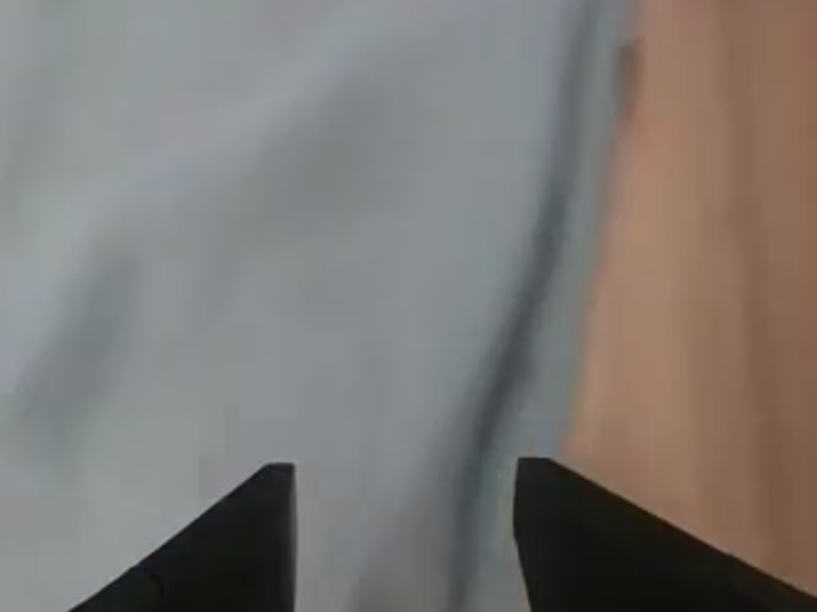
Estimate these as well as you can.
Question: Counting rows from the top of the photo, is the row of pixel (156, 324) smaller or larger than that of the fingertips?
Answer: smaller

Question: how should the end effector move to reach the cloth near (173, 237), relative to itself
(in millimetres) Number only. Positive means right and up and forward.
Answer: [-40, 24, 59]

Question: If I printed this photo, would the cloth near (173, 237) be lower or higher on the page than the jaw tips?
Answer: higher

